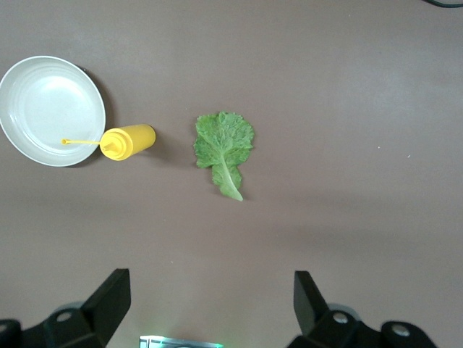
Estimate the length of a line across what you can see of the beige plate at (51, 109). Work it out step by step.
Physical size ≈ 19.9 cm
Edge pixels: (52, 56), (52, 166)
Apparent size = 166 - 56 = 110 px
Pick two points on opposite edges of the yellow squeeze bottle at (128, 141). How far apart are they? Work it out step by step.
Physical size ≈ 4.3 cm
Edge pixels: (121, 127), (134, 153)
Apparent size = √((134 - 121)² + (153 - 127)²) = 29 px
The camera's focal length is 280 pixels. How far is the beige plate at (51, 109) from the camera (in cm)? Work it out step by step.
Distance from the camera = focal length × physical size / apparent size = 280 × 19.9 / 110 = 50.7 cm
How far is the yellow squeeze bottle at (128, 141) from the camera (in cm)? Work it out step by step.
Distance from the camera = focal length × physical size / apparent size = 280 × 4.3 / 29 = 41.5 cm
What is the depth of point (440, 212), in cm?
58.1
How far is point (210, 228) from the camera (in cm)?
58.9
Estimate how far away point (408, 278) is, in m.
0.615
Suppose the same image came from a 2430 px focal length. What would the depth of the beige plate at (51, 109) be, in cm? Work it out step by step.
Distance from the camera = focal length × physical size / apparent size = 2430 × 19.9 / 110 = 439.6 cm
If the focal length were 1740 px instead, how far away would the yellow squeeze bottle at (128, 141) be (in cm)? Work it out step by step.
Distance from the camera = focal length × physical size / apparent size = 1740 × 4.3 / 29 = 258.0 cm
